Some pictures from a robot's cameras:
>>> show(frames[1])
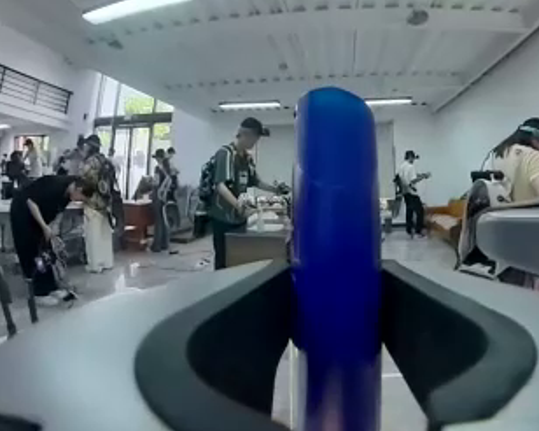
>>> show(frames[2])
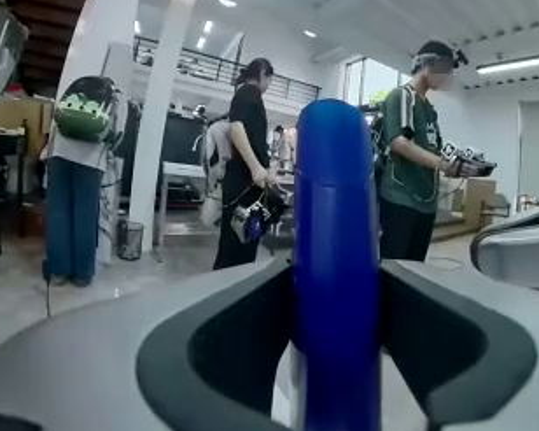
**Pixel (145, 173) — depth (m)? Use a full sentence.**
In this image, the depth of pixel (145, 173) is roughly 2.40 meters.

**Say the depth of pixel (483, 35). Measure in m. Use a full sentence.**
Relative to the camera, pixel (483, 35) sits at a depth of 2.07 meters.

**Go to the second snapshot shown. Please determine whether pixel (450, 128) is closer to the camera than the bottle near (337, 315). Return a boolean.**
False

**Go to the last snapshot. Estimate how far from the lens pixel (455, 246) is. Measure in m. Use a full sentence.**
The scene depth at pixel (455, 246) is 3.34 meters.

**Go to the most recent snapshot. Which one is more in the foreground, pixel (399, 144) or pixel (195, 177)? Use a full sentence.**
In the depth comparison of pixel (399, 144) and pixel (195, 177), the closer one is pixel (399, 144).

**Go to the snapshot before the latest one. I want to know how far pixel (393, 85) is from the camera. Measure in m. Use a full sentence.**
The camera is separated from pixel (393, 85) by 3.74 meters.

